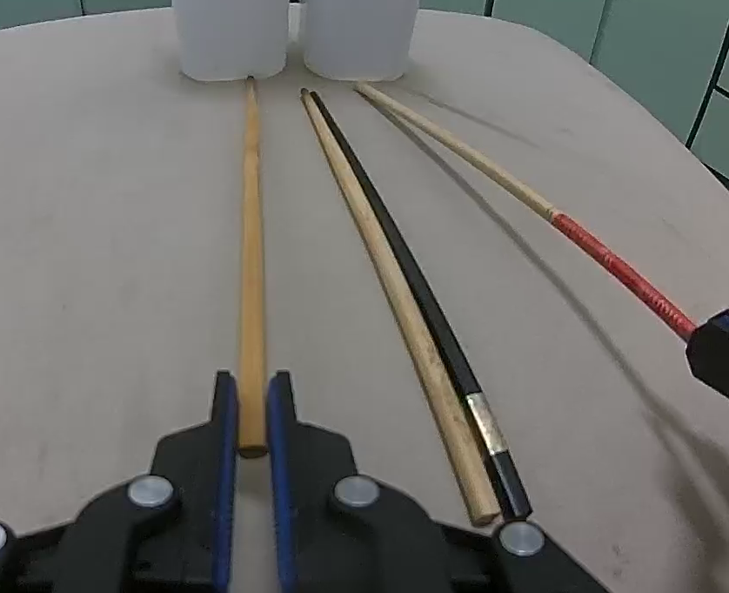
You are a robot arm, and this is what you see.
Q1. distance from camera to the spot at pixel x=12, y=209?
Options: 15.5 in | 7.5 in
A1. 7.5 in

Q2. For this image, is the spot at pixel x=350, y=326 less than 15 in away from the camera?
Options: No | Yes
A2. Yes

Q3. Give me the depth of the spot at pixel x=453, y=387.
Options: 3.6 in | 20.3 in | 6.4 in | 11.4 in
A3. 6.4 in

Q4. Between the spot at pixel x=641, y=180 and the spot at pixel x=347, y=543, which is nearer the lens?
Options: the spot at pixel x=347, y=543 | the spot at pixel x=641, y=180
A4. the spot at pixel x=347, y=543

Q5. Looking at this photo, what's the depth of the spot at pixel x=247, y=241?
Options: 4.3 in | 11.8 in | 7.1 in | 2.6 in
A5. 7.1 in

